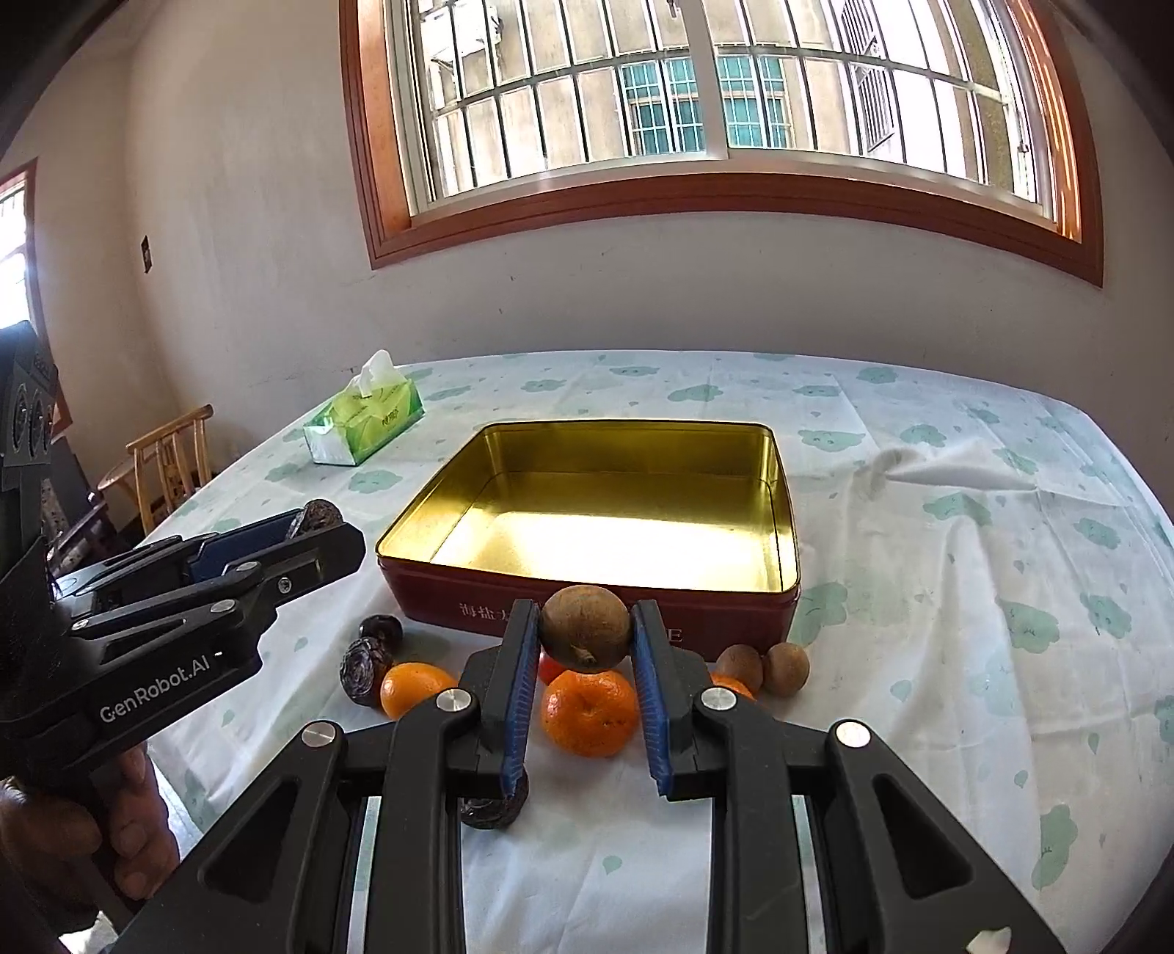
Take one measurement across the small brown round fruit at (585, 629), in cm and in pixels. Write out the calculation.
True size ≈ 2.3 cm
Edges: (585, 585), (585, 672)
Apparent size = 672 − 585 = 87 px
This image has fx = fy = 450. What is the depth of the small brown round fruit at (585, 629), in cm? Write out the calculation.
Depth = focal length × true size / apparent size = 450 × 2.3 / 87 = 11.9 cm
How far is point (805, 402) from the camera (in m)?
0.46
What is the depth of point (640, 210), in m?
0.64
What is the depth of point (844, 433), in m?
0.39
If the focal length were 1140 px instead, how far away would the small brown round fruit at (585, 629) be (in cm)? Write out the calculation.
Depth = focal length × true size / apparent size = 1140 × 2.3 / 87 = 30.1 cm
